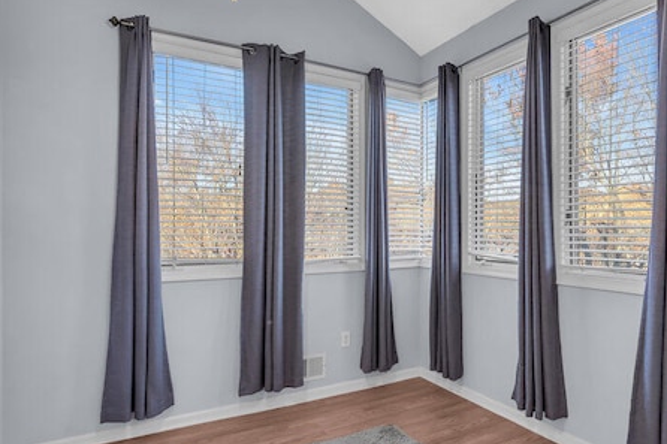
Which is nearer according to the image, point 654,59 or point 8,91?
point 654,59

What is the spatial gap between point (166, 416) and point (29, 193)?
1563 millimetres

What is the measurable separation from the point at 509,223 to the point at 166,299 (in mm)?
2322

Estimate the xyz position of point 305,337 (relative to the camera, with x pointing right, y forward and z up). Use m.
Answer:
(-0.19, 3.47, -0.86)

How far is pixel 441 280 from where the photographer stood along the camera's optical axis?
3465 millimetres

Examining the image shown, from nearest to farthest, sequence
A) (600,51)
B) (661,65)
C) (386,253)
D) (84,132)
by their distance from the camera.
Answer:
1. (661,65)
2. (600,51)
3. (84,132)
4. (386,253)

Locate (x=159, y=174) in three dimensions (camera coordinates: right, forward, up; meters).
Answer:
(-1.10, 3.06, 0.31)

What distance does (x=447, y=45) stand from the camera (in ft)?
11.8

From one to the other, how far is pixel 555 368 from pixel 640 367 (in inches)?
22.1

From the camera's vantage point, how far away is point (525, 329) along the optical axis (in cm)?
268

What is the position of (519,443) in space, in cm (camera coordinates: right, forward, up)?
(111, 263, -132)

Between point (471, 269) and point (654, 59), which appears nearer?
point (654, 59)

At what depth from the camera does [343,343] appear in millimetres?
3595

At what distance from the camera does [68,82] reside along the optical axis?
9.25 ft

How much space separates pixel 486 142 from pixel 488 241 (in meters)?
0.73

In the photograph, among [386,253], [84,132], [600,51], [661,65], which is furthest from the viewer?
[386,253]

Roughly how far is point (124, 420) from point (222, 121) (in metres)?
1.94

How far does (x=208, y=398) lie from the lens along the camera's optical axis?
10.4ft

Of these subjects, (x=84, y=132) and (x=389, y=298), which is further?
(x=389, y=298)

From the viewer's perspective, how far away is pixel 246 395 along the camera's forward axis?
3215 mm

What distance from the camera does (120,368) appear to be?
284 cm

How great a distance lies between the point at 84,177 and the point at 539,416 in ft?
9.96

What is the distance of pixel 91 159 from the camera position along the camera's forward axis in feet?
9.43
